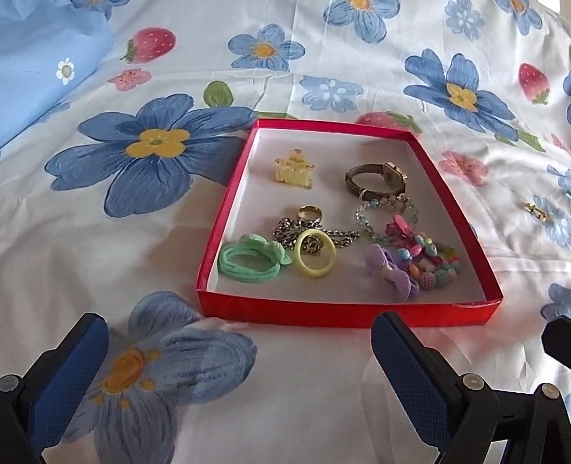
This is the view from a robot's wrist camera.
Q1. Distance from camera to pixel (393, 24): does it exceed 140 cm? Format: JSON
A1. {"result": false}

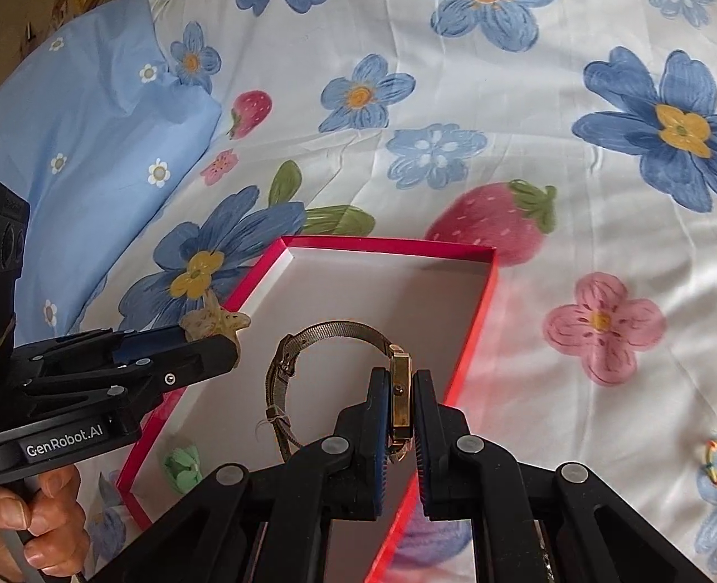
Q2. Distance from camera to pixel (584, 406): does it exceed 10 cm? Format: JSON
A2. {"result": true}

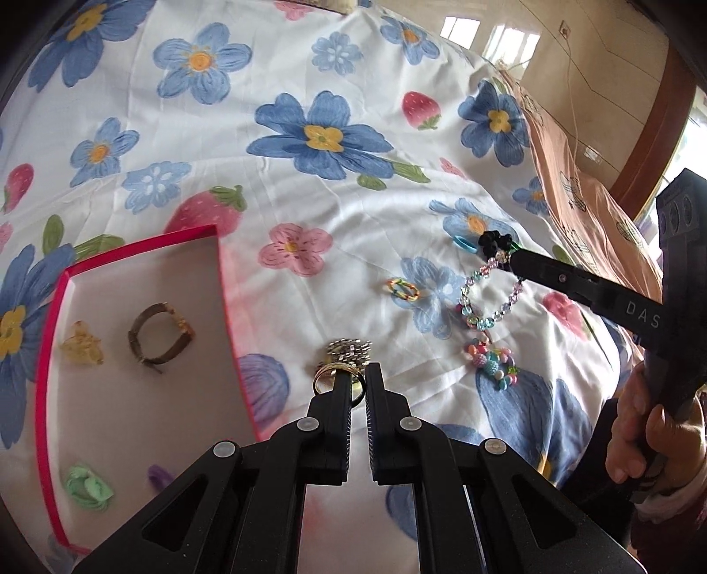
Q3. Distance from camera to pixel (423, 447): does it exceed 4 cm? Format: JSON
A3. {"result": true}

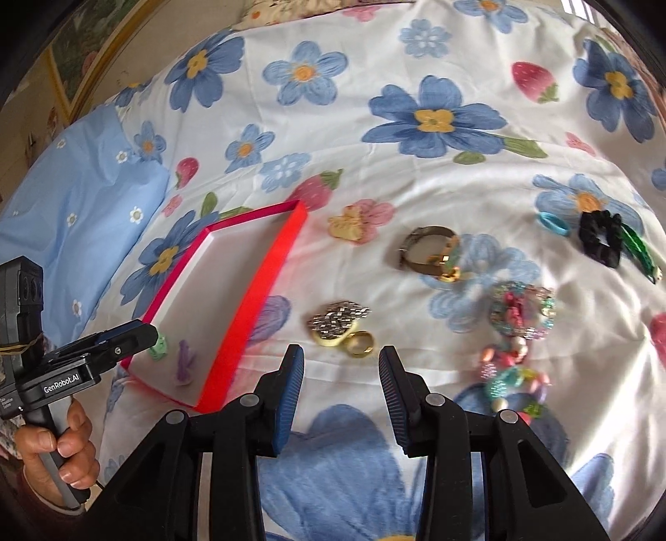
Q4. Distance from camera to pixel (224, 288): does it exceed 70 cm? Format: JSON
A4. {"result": false}

